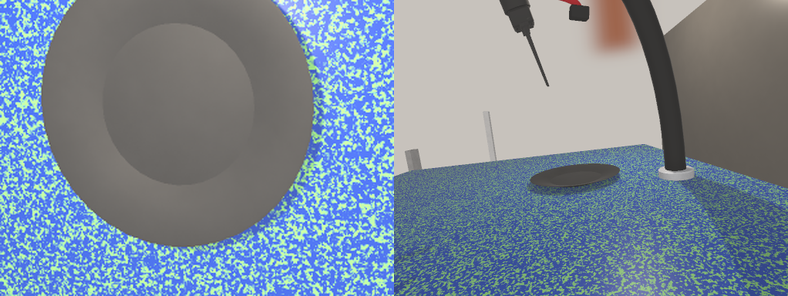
range the plate at x=177, y=101 to the surface at x=314, y=13 - 6 in
shallower of the surface at x=314, y=13 and the plate at x=177, y=101 - the surface at x=314, y=13
the surface at x=351, y=227 z distance from camera - 14 in
3D distance between the surface at x=222, y=83 and the surface at x=207, y=282 - 8 in
the surface at x=270, y=39 depth value - 14 in
